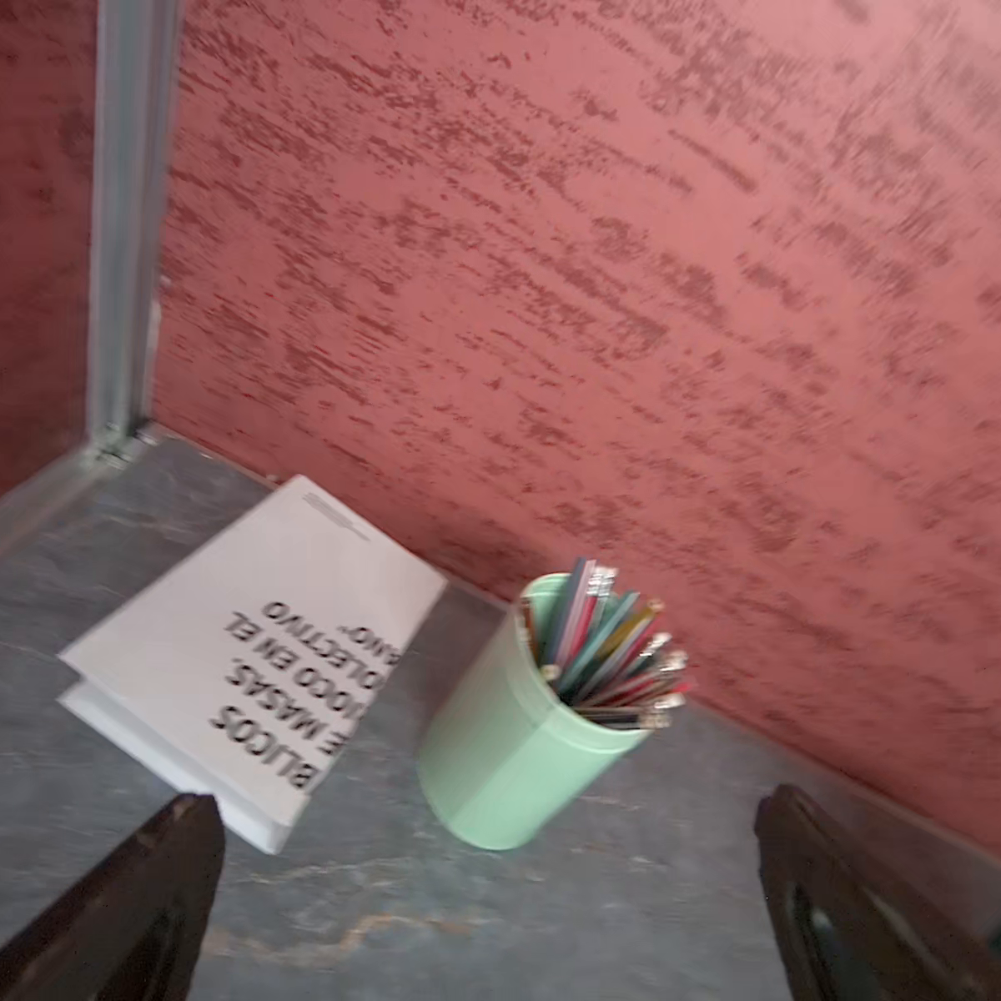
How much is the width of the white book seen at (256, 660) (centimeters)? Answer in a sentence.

Width-wise, the white book seen at (256, 660) comes in at 15.6 cm.

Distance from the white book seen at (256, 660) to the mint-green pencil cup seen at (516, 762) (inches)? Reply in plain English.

Straight-line distance, the mint-green pencil cup seen at (516, 762) to the white book seen at (256, 660): 6.9 in.

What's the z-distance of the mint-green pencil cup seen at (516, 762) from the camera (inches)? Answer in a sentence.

Relative to the camera, the mint-green pencil cup seen at (516, 762) sits at a depth of 12.9 in.

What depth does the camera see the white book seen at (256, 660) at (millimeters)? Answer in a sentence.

From the viewpoint of this photo, the white book seen at (256, 660) is 360 mm away.

